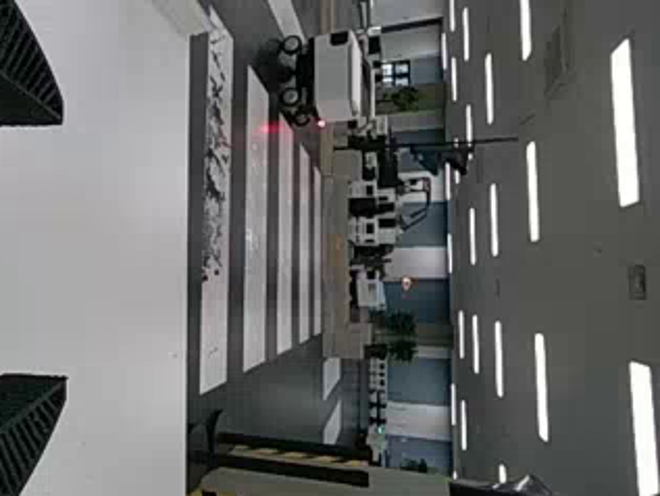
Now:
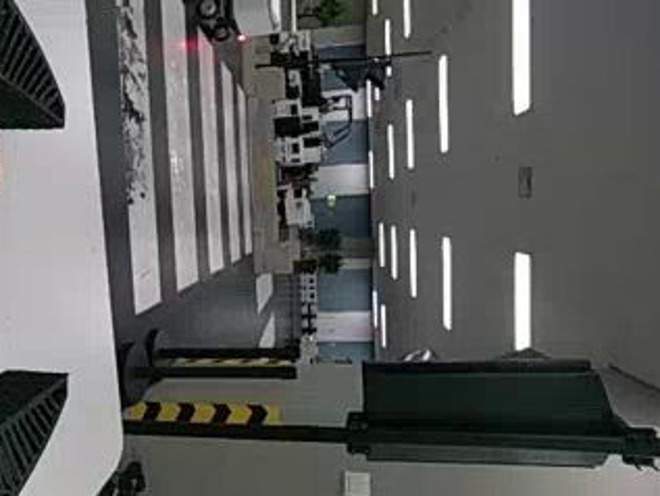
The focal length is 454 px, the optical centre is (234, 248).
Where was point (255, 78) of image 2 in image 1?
[331, 159]
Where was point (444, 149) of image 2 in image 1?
[535, 237]
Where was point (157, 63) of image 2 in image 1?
[240, 147]
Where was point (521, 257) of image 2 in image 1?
[638, 367]
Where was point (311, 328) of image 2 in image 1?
[380, 418]
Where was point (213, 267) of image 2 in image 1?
[280, 348]
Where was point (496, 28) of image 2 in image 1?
[593, 117]
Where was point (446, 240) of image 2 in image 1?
[539, 338]
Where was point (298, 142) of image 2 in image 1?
[373, 223]
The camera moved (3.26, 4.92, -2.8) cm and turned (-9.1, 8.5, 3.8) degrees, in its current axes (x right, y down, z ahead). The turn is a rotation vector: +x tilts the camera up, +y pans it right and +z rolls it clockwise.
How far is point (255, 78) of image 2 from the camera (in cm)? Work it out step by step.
Same point in image 1: (331, 159)
Lens distortion: small
With the camera's turn undone = (331, 159) rotated by (9.1, -8.5, -3.8) degrees = (256, 79)
Parallax in x = 256 - 255 = 1 px, too small to triangulate
Estimated depth: about 652.9 cm
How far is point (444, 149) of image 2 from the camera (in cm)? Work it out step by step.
Same point in image 1: (535, 237)
Lens distortion: small
With the camera's turn undone = (535, 237) rotated by (9.1, -8.5, -3.8) degrees = (447, 151)
Parallax in x = 447 - 444 = 3 px, too small to triangulate
Estimated depth: about 606.7 cm
